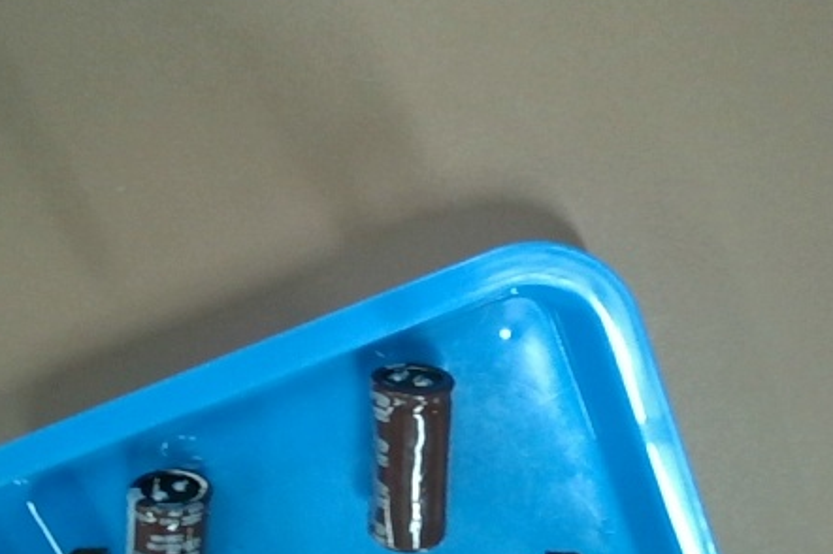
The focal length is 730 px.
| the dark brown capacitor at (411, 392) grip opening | 2.4 centimetres |
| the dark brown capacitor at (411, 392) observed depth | 24.1 centimetres |
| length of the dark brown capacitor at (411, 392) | 6.5 centimetres |
